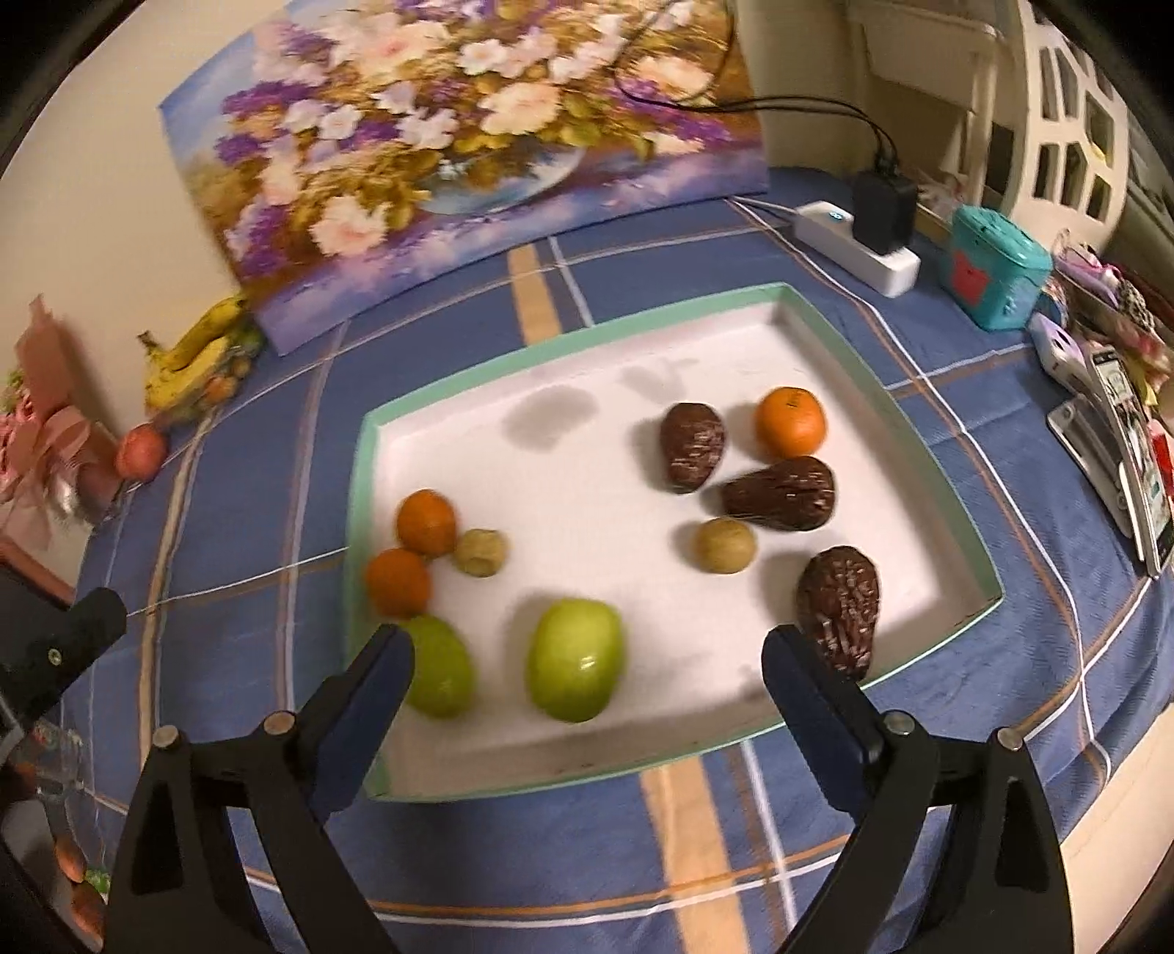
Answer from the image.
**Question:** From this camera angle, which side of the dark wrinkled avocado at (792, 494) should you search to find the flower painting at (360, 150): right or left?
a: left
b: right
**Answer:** a

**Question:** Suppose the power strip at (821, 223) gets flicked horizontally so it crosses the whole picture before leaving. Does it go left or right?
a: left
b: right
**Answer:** a

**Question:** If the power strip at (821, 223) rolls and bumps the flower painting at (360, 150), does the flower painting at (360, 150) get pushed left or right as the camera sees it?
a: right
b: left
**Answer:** b

